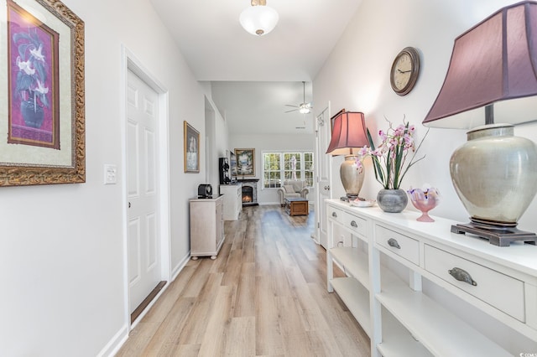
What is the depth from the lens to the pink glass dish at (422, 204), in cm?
113.9
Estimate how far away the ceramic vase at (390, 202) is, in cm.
137.1
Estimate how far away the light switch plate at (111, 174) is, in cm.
148.8
